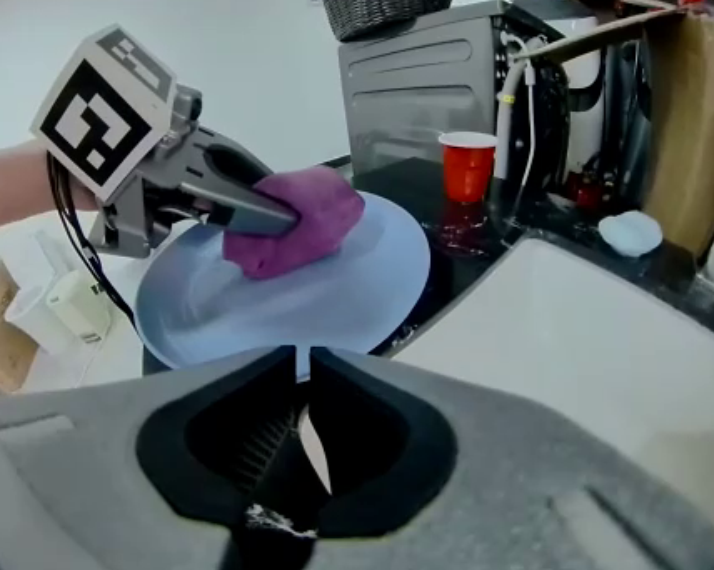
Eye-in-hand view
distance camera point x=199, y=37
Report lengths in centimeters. The camera sees point x=199, y=37 at a depth of 93.7 cm.
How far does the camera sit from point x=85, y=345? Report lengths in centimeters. In this image, the depth of point x=85, y=345 is roughly 109.2 cm.
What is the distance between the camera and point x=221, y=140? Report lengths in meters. Measured from the camera, point x=221, y=140 is 0.169 m away.
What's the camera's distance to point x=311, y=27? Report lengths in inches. The range from the camera to point x=311, y=27 is 51.8 in.
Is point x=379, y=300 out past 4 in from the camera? yes
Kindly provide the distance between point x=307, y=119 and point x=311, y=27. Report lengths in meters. A string stretched from point x=307, y=119 to point x=311, y=27 would measure 0.786 m.
